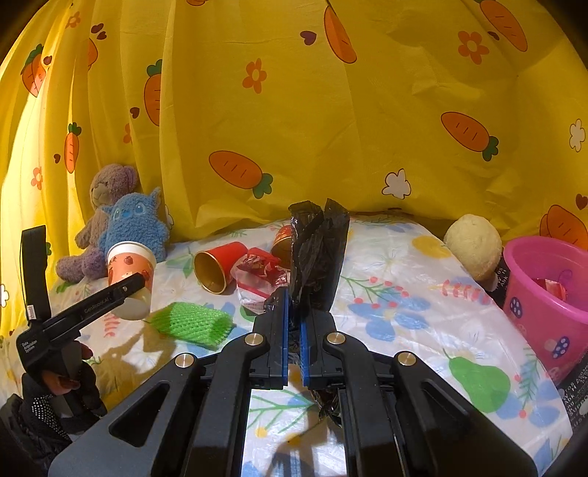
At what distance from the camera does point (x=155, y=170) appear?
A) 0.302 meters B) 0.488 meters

B

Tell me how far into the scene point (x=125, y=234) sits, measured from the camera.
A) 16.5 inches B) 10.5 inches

A

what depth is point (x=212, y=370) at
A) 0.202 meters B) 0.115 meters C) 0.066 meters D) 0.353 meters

C

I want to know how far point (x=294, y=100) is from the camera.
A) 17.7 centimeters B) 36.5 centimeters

B

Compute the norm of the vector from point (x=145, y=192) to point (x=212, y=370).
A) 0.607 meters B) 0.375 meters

A

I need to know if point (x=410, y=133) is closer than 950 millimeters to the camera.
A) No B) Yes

B

